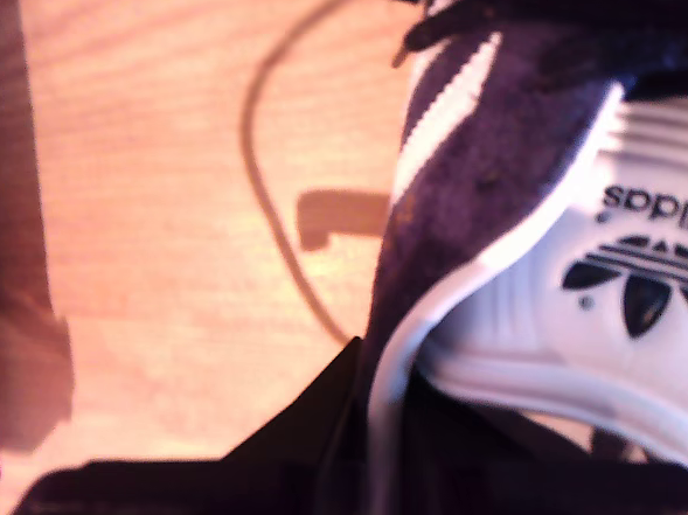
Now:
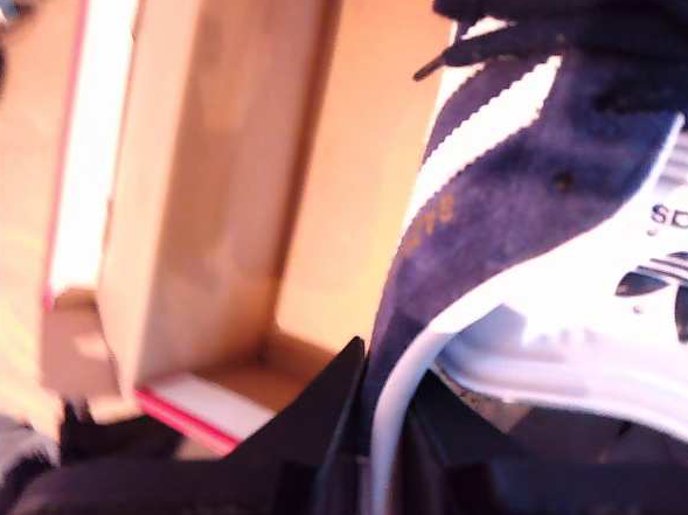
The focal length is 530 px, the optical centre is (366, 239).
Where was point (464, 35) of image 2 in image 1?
moved
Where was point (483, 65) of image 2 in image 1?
moved
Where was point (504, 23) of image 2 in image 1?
moved
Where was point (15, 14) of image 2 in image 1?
out of view
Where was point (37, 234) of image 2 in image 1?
out of view
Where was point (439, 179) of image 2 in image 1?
moved
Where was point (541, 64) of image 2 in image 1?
moved
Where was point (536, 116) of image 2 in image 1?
moved
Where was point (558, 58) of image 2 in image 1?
moved
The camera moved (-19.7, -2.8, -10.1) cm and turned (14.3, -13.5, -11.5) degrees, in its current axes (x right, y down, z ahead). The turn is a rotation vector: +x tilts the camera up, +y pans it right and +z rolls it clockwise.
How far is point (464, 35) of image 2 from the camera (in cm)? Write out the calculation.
Same point in image 1: it moved, so can't triangulate
Estimated depth ~ 10.6 cm
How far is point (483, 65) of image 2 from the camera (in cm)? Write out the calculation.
Same point in image 1: it moved, so can't triangulate
Estimated depth ~ 10.0 cm
